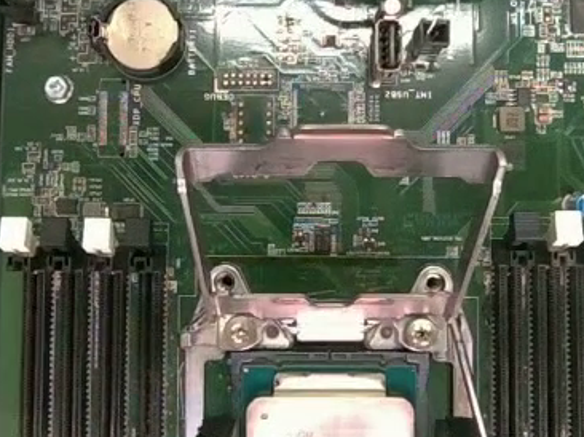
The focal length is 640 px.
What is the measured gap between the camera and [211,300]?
16.8 centimetres

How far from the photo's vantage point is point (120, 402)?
0.551 ft

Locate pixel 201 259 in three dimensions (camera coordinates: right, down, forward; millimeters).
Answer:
(-24, 11, 169)

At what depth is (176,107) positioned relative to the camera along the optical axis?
0.17m

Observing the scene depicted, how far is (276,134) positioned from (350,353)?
61 mm

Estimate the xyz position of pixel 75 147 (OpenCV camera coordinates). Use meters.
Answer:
(-0.058, -0.019, 0.172)

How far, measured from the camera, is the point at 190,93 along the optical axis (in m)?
0.17

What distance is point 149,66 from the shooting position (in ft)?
0.54

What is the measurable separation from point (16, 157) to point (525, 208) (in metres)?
0.14

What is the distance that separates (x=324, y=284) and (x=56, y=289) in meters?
0.07

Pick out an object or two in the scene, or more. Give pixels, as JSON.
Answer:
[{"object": "grey metal-frame cpu cover", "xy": [339, 139]}]

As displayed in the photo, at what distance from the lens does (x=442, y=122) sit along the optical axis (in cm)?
17.1

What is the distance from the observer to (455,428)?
0.14m

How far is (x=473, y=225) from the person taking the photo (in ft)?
0.55

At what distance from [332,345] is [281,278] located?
0.02 meters
